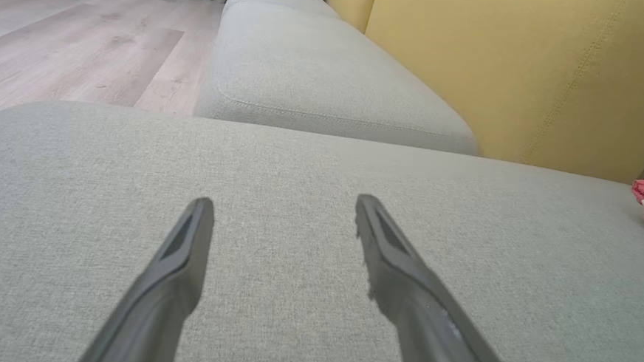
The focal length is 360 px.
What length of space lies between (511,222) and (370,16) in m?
1.42

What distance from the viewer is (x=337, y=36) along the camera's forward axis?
44.45 inches

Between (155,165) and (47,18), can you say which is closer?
(155,165)

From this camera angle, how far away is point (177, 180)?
308 mm

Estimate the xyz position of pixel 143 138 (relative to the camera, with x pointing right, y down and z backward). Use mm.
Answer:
(-187, -45, -360)

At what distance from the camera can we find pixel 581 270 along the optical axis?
338 mm

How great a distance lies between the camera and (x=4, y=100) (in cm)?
102.6

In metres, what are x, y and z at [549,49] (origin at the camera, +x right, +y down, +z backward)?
(0.408, -0.238, -0.680)

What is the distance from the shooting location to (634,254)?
0.39m

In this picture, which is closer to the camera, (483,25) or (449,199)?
(449,199)

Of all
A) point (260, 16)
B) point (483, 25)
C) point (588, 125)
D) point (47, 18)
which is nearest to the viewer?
point (588, 125)

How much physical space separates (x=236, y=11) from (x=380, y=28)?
563 millimetres

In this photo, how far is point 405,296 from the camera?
0.08 meters

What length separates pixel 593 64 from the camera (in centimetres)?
63.0

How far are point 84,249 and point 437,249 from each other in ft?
0.88

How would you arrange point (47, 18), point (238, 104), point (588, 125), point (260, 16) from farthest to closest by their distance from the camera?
point (47, 18), point (260, 16), point (588, 125), point (238, 104)

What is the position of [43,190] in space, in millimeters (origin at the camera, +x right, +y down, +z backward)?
(-220, 8, -261)

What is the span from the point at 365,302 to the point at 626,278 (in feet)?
0.88

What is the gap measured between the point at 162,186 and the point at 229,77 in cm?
42.6

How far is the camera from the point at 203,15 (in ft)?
9.03

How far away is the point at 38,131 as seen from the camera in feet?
1.09

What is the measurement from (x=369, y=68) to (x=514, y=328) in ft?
2.31

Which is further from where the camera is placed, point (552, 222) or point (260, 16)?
point (260, 16)
